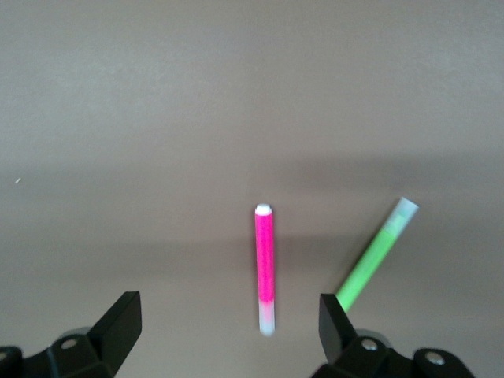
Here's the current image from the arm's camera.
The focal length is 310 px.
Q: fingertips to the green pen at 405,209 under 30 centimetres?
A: Yep
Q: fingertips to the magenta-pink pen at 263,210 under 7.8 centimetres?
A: Nope
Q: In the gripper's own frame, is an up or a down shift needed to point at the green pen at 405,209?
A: Up
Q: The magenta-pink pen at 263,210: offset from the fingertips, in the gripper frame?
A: Right 2.0 centimetres, up 2.8 centimetres, forward 11.5 centimetres
